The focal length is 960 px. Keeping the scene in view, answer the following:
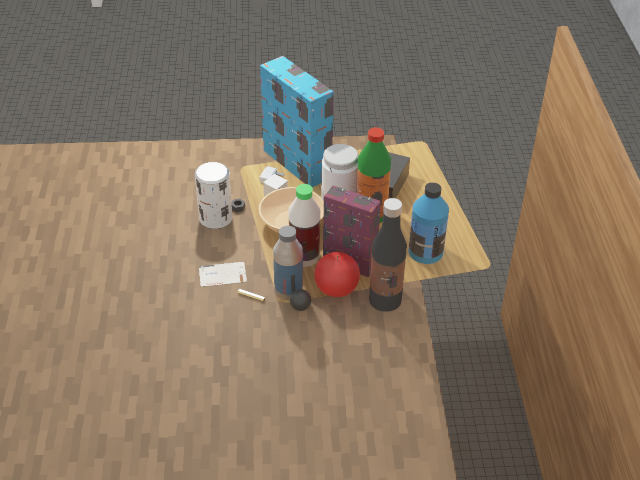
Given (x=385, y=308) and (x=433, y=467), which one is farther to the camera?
(x=385, y=308)

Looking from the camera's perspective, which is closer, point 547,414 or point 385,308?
point 385,308

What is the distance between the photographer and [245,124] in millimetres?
3189

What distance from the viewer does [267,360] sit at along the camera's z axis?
5.403ft

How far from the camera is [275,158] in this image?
2.05 m

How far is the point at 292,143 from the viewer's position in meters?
1.97

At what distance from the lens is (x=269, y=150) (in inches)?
81.03

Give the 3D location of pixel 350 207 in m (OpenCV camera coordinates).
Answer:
(0.054, -0.058, 1.704)

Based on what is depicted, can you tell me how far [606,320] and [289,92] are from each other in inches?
29.20

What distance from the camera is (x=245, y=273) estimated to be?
1801mm

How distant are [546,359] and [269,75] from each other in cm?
87.6

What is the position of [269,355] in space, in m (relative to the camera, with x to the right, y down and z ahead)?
(-0.087, 0.200, 1.655)

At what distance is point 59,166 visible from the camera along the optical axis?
2035 mm

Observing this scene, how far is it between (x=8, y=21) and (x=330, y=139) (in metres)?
2.21

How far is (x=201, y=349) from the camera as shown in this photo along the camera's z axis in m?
1.66

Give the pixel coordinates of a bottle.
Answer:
[374, 169]

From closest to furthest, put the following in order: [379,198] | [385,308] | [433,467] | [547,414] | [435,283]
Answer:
[433,467]
[385,308]
[379,198]
[547,414]
[435,283]

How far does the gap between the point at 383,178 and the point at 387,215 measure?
0.25 m
